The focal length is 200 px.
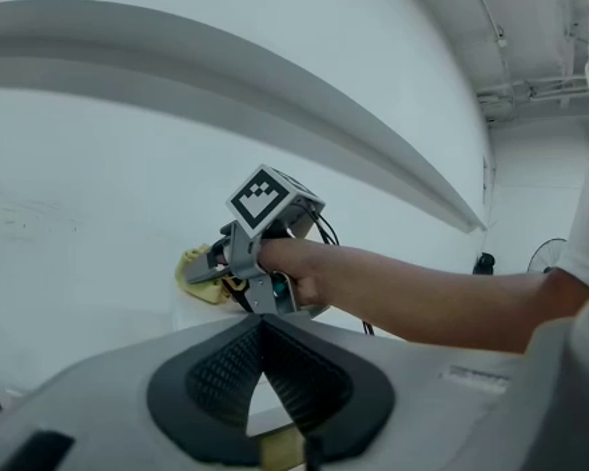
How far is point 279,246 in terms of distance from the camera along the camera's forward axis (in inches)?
7.92

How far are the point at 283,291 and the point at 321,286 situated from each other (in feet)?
0.12

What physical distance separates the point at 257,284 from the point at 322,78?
1.671ft

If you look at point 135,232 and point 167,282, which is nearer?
point 135,232

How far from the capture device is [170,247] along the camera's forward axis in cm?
43.5

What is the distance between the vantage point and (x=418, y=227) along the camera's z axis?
115.9 centimetres

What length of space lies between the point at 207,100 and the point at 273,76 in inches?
7.28

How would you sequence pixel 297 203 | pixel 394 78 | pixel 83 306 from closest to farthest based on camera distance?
1. pixel 297 203
2. pixel 83 306
3. pixel 394 78

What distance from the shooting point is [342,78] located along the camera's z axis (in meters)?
0.46

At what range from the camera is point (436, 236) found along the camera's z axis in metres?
1.37

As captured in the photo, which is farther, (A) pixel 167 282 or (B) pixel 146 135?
(A) pixel 167 282

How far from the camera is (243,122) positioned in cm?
49.6

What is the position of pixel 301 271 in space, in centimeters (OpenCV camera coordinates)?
(0.7, 3.5, 19.5)

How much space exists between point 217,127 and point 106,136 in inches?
11.08

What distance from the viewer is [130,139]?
341 millimetres

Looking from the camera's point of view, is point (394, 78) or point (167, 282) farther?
point (394, 78)

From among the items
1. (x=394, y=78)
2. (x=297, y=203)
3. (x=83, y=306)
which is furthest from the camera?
(x=394, y=78)

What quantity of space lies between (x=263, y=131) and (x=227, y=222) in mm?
285

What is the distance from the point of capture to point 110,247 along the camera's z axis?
35.0 cm

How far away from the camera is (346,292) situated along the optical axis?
0.18 metres

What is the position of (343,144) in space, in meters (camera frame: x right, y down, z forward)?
(0.194, -0.338, 0.721)

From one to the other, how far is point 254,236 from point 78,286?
504 millimetres

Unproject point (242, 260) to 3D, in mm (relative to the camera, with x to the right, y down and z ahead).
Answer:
(-49, 25, 187)
